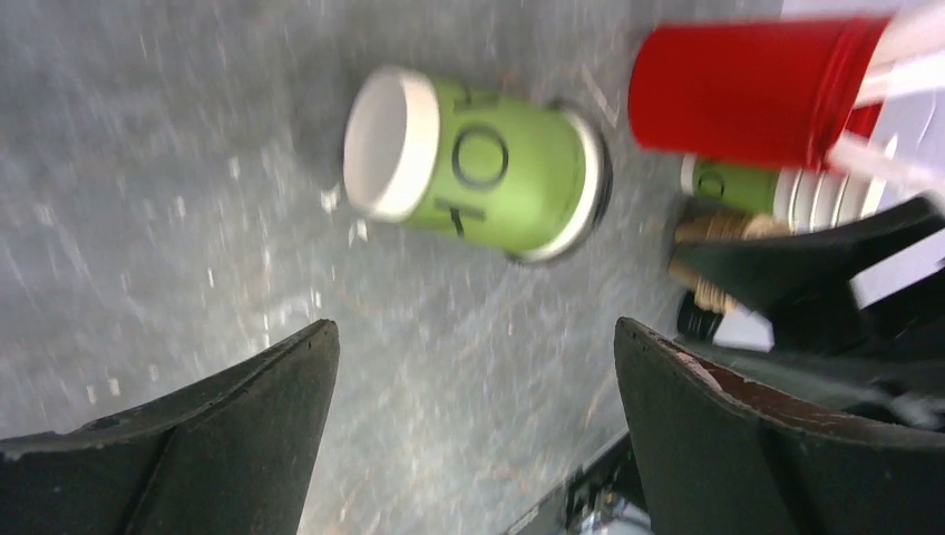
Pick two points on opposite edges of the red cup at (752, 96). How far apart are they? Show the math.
Real size: about 15.2 cm
Edges: (628, 101), (857, 92)
Apparent size = sqrt((857 - 628)^2 + (101 - 92)^2) = 229 px
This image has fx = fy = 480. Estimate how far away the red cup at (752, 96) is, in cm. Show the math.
Distance = focal length * real size / apparent size = 480 * 15.2 / 229 = 31.9 cm
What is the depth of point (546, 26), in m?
0.304
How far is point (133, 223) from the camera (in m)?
0.181
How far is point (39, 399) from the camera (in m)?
0.177
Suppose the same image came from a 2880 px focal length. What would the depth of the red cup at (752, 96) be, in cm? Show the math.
Distance = focal length * real size / apparent size = 2880 * 15.2 / 229 = 191.2 cm
